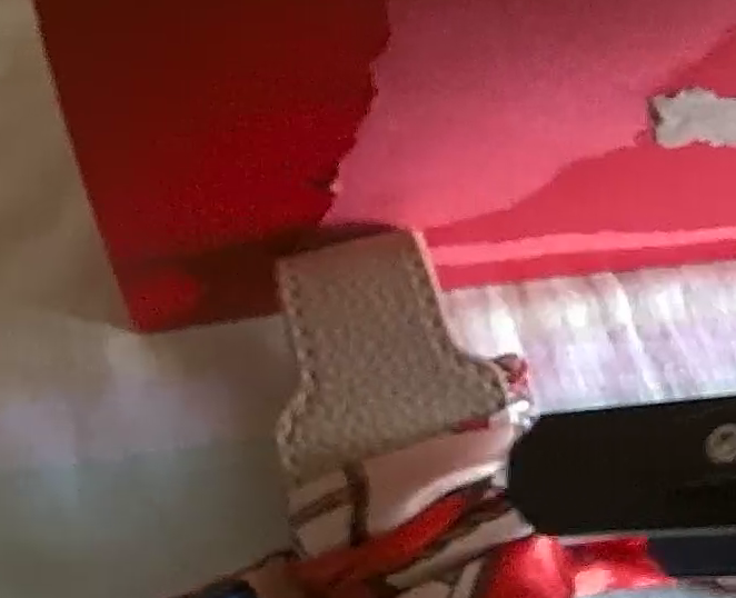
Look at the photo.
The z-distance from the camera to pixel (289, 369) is 18.0 cm.
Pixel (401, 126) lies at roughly 13.8 cm from the camera.
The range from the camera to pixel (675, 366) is 18.6 cm.
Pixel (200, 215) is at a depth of 15.0 cm.
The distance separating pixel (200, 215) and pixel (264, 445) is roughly 5.1 cm.
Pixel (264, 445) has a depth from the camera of 17.1 cm.
